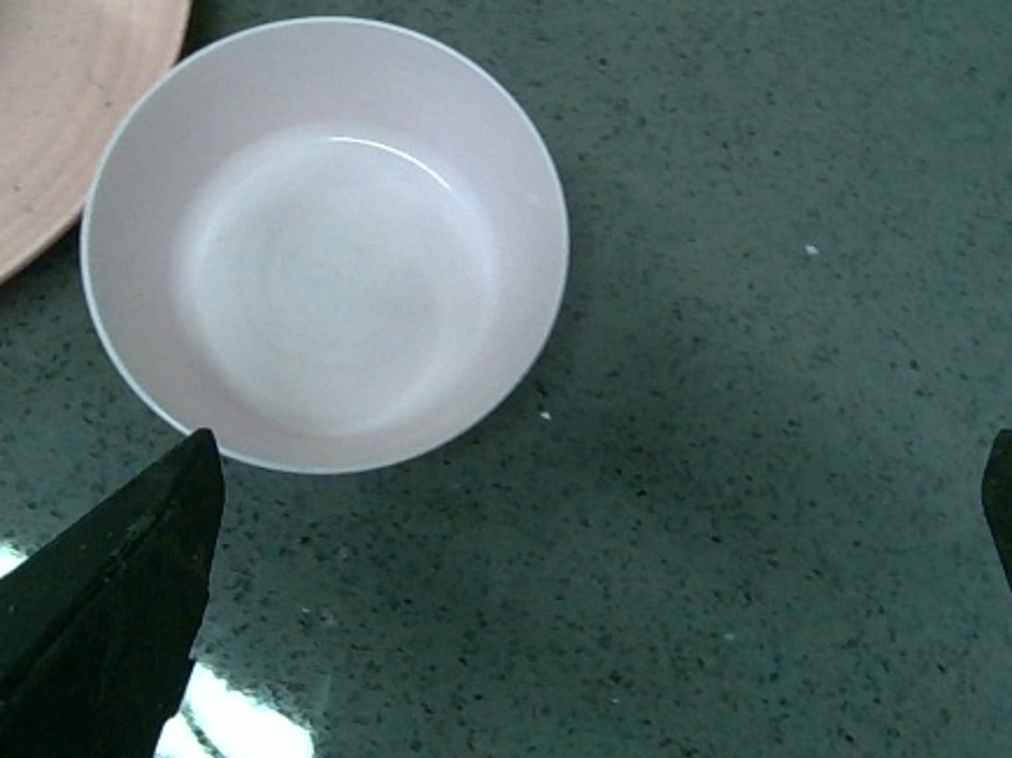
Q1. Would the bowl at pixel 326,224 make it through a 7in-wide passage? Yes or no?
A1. Yes

